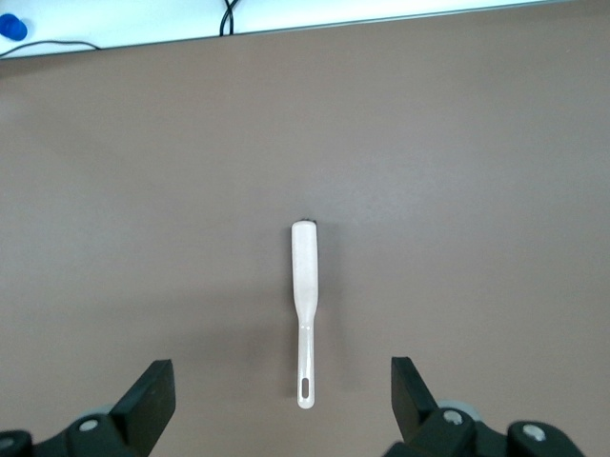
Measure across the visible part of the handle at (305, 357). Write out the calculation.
Physical span ~ 12.3 cm
Edge pixels: (305, 325), (305, 407)
Span in pixels = 407 - 325 = 82 px
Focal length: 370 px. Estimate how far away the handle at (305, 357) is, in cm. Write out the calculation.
Depth = focal length * physical span / span in pixels = 370 * 12.3 / 82 = 55.5 cm
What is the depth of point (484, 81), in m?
0.603
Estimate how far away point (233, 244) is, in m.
0.624
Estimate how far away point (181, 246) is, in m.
0.628
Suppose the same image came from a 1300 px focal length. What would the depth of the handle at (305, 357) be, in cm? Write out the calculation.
Depth = focal length * physical span / span in pixels = 1300 * 12.3 / 82 = 195.0 cm
